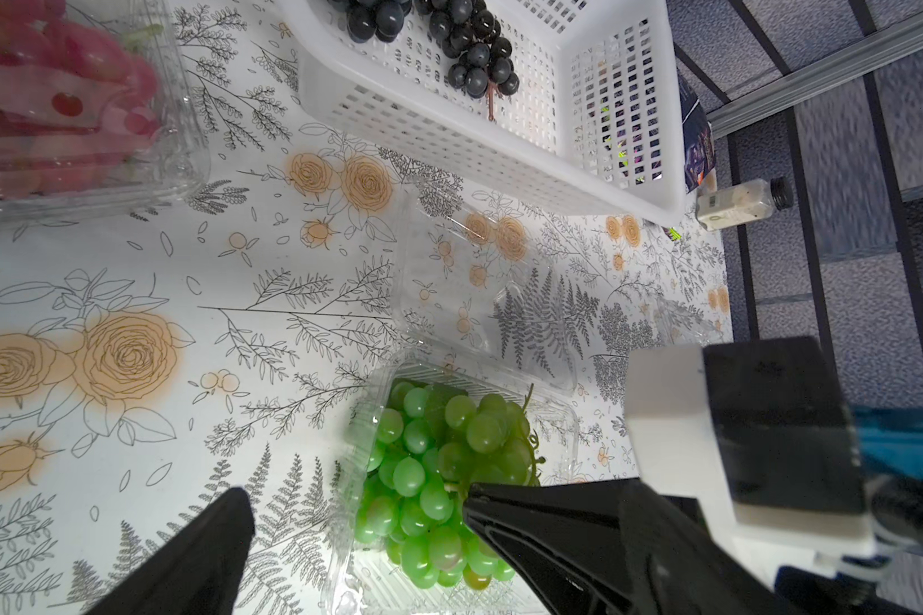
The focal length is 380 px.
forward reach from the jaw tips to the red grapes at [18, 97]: 8.4 centimeters
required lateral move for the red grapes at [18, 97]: left
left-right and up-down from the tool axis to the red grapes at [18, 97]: left: 14.4 centimeters / up: 8.3 centimeters
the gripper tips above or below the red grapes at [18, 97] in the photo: below
